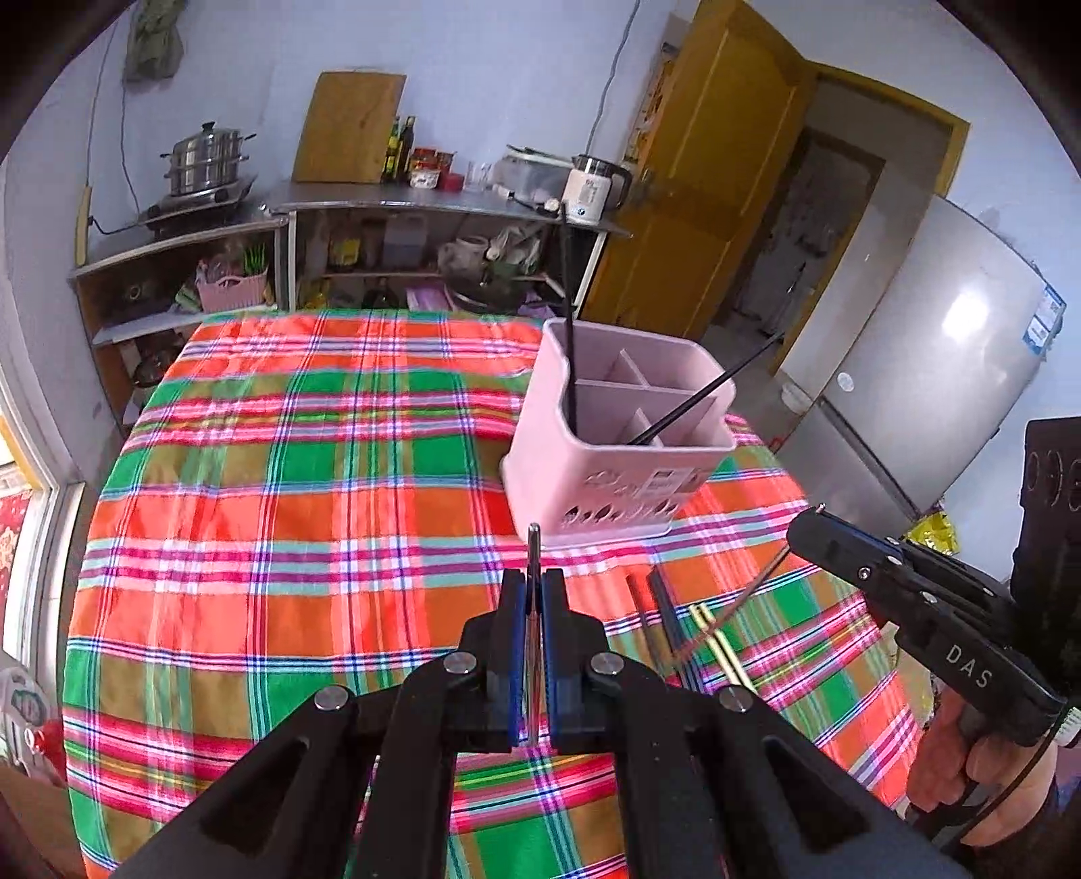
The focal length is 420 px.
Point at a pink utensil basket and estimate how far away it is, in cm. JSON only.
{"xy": [612, 467], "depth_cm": 26.2}
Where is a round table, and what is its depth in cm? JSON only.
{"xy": [305, 474], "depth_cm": 29.1}
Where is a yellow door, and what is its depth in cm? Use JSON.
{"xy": [710, 170], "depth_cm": 124.6}
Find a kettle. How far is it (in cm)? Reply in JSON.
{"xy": [595, 190], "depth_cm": 110.9}
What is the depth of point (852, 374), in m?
0.91
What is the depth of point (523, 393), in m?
0.42
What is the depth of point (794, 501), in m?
0.44
